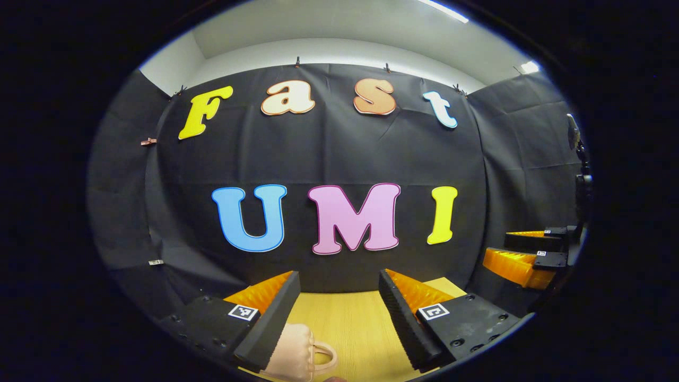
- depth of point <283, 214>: 62.7 centimetres
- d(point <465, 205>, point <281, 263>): 89.1 centimetres
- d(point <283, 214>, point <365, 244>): 34.3 centimetres
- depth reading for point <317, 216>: 63.0 centimetres
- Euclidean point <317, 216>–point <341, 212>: 9.3 centimetres
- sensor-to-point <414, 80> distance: 62.8 centimetres
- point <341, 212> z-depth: 62.6 centimetres
